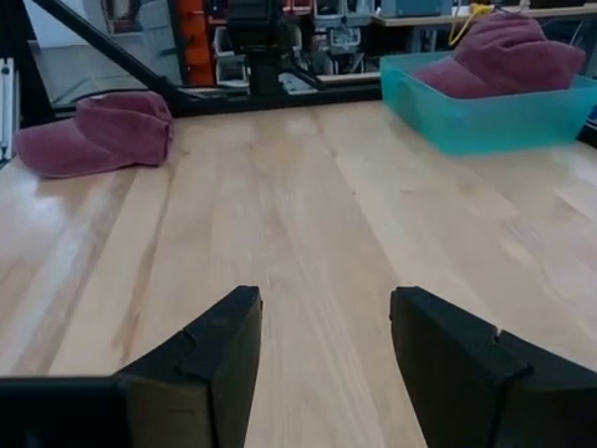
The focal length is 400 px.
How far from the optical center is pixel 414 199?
0.401m

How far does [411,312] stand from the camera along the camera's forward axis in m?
0.092

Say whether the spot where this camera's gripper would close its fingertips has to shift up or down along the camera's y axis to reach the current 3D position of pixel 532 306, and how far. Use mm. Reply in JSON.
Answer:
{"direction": "down", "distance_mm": 35}

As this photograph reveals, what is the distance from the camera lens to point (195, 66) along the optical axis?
2483mm

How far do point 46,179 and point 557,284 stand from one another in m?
0.530

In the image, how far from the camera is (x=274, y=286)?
30.1cm

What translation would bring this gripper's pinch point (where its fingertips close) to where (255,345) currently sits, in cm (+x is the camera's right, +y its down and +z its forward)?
(-1.8, 0.8, -1.6)

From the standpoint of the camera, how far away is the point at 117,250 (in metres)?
0.347

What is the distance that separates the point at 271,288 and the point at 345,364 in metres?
0.083

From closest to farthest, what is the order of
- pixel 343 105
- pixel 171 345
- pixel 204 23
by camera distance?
pixel 171 345, pixel 343 105, pixel 204 23

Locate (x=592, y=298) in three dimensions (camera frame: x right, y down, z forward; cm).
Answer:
(19.9, 5.0, 27.9)

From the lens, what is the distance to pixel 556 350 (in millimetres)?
243

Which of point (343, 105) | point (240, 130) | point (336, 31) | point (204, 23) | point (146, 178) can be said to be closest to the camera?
point (146, 178)

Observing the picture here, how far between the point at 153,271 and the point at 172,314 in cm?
5.5

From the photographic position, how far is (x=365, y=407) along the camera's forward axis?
216 mm

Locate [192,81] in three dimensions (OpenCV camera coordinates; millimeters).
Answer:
(-662, -884, 2527)

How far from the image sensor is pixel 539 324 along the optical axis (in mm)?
261

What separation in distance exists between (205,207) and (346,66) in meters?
2.013

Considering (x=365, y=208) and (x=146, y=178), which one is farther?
(x=146, y=178)

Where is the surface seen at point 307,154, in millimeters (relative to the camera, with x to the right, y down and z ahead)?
(11, -84, 503)

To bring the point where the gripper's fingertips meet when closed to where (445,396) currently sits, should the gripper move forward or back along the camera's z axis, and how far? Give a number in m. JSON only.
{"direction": "back", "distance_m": 0.031}

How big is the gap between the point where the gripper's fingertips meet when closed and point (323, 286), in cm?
19.2

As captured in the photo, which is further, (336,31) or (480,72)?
(336,31)

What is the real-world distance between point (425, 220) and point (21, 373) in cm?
32.3

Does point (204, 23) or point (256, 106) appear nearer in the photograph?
point (256, 106)

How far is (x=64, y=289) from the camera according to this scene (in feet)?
1.007

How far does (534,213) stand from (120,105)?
50.2cm
